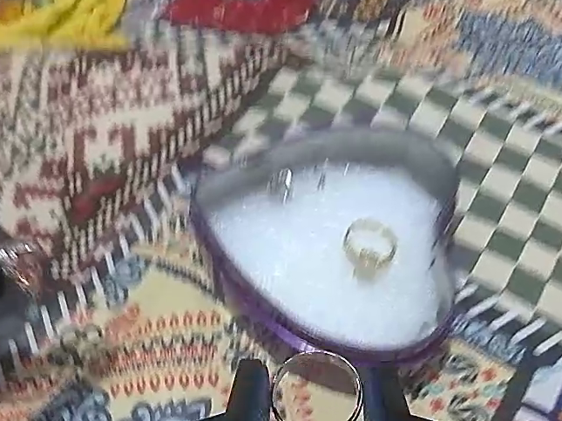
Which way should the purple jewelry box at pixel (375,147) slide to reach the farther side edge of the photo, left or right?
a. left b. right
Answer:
a.
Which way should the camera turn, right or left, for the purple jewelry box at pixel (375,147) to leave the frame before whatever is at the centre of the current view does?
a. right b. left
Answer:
b.
